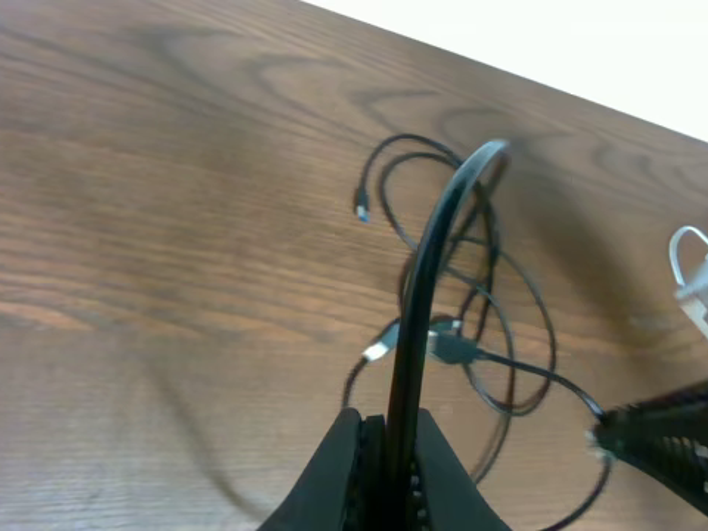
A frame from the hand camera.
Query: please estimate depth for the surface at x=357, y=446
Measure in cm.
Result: 7.8 centimetres
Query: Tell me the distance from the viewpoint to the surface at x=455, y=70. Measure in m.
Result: 0.554 metres
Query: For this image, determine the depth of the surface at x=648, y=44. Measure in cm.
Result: 53.8 centimetres
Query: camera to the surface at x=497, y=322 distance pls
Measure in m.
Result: 0.480 metres
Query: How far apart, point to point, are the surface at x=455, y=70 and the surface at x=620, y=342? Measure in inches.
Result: 14.7 inches
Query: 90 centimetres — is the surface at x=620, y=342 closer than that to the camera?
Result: Yep
